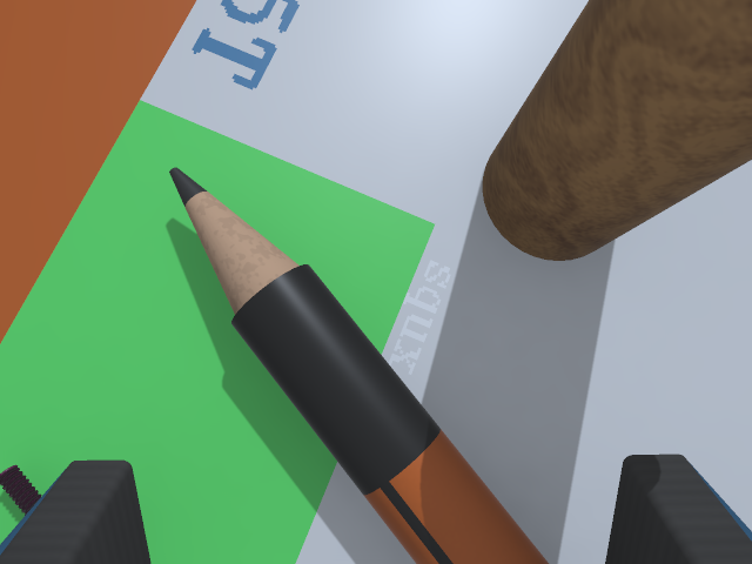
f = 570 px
<question>Operator question: how far should I jog the arm left/right and up/down to center on the marker at [354, 397], in inches?</question>
<answer>Left by 0.2 inches and up by 0.7 inches.</answer>
<question>camera image wise should i go up or down to be aiming at the cylinder at [624, 123]</question>
<answer>Up.</answer>
<question>How far past the fingertips, in the pointing direction, is point [710, 475], in inches?</question>
<answer>0.8 inches.</answer>
<question>Guess how far the cylinder at [624, 123] is from the lens. (in inches)</question>
<answer>2.9 inches.</answer>
<question>By how much should the gripper move forward to bring its tips level with the marker at [354, 397], in inches?</question>
<answer>0.4 inches.</answer>
<question>Is point [548, 468] within 0.6 inches of the gripper's line of approach? Write 1 for yes and 0 for no.</question>
<answer>0</answer>
<question>Would the tool's pointing direction hit within 1.5 inches of point [710, 475]? Write 1 for yes and 0 for no.</question>
<answer>0</answer>
